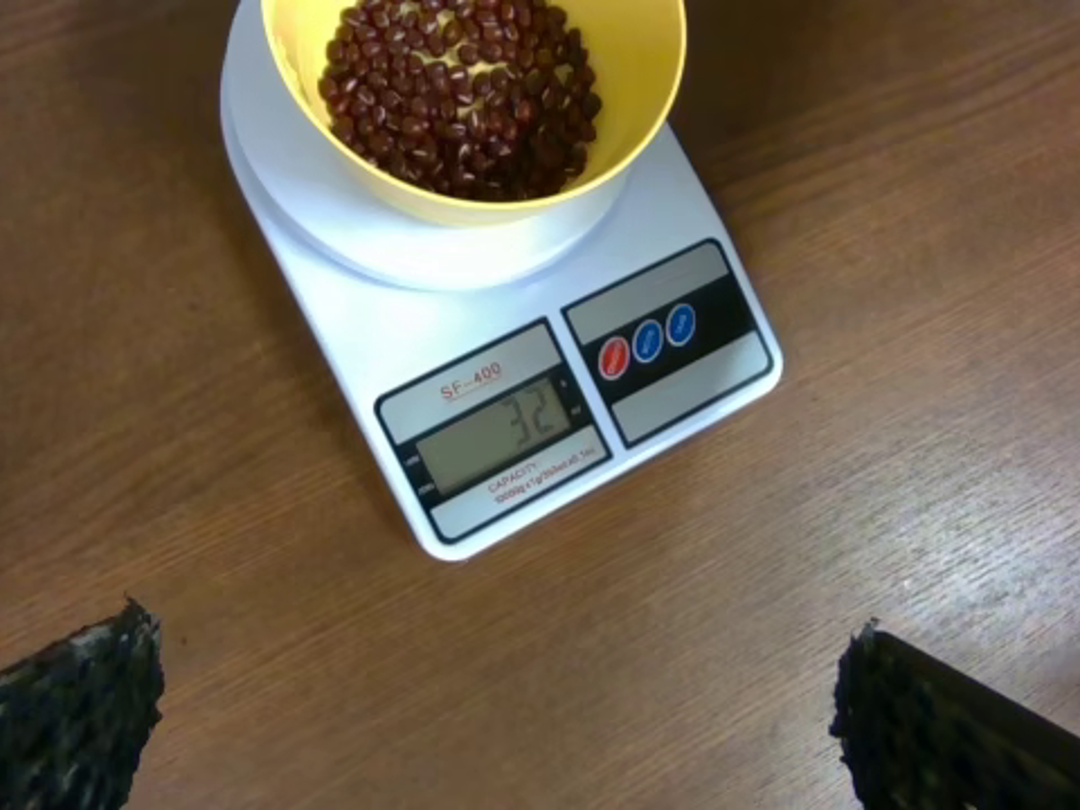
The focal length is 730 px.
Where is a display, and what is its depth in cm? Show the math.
Location: (518, 424)
Endpoints: (427, 469), (558, 403)
Apparent size = √((558 − 427)² + (469 − 403)²) = 147 px
Real size ≈ 5.1 cm
Depth = focal length × real size ÷ apparent size = 730 × 5.1 ÷ 147 = 25.3 cm
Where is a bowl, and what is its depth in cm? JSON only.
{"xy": [624, 64], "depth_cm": 23.7}
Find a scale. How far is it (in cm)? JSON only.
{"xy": [547, 340], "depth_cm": 25.8}
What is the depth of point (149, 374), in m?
0.26
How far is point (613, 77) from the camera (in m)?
0.24
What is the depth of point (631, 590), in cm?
27.2
